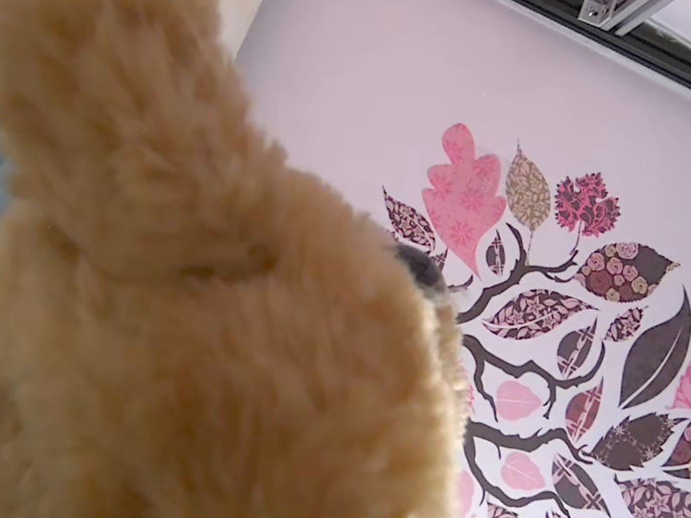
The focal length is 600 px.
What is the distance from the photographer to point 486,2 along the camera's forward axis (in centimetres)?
81.1

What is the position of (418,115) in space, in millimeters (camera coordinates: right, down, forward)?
(94, -182, 804)

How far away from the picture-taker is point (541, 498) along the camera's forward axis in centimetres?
82.3

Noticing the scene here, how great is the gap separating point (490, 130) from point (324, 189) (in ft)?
2.512

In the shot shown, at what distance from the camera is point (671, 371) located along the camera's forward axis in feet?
2.743

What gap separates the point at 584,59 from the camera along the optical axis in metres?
0.823

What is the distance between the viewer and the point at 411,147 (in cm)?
80.4

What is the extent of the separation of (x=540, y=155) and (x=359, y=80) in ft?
0.839

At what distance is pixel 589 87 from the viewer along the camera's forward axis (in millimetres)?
824

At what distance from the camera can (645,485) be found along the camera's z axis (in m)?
0.834

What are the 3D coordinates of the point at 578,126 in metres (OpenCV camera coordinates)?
(0.303, -0.168, 0.823)

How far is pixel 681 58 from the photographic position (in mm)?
818

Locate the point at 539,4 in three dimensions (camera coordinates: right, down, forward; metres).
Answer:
(0.252, -0.317, 0.800)

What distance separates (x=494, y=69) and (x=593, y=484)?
51.6 centimetres

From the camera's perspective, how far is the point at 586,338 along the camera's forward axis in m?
0.826
